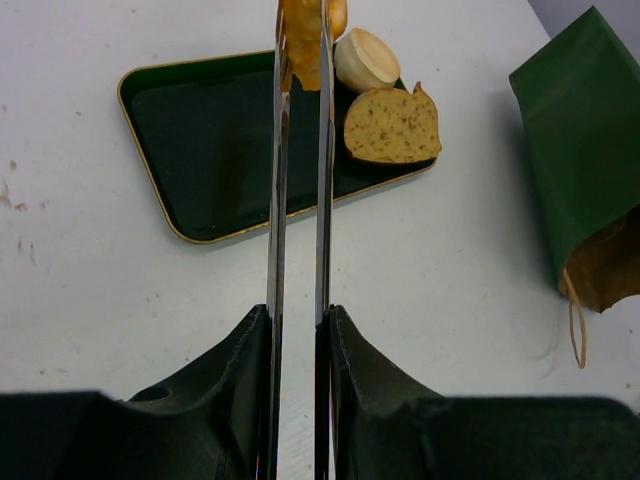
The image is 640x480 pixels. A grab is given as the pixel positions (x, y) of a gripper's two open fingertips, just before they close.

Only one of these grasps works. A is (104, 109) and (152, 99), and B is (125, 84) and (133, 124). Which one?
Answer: A

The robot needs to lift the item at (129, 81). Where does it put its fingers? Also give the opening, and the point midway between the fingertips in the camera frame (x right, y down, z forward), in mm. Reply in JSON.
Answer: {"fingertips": [[104, 111], [151, 123]], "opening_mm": 41, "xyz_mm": [-181, -115, 354]}

